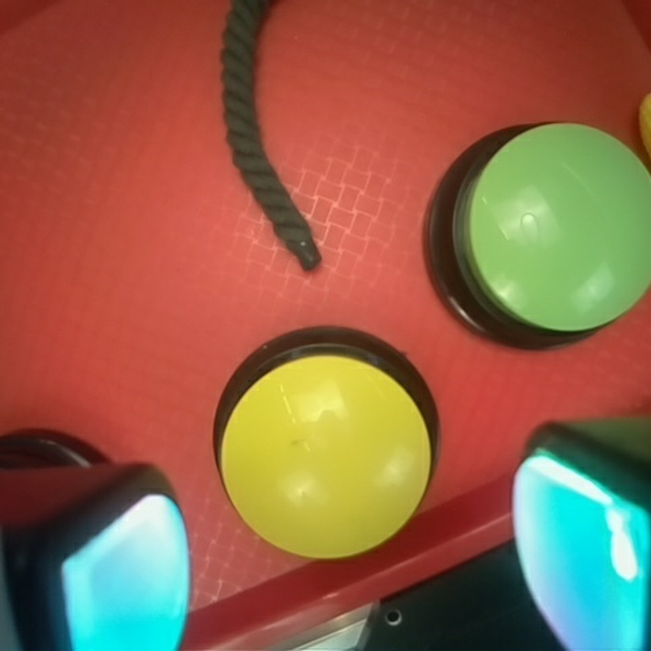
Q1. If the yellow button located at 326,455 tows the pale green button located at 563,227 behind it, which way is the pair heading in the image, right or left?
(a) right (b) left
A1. (b)

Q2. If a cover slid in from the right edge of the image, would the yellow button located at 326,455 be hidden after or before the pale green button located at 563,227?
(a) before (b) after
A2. (b)

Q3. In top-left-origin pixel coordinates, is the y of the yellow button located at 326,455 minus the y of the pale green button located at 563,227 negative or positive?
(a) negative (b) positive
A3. (b)

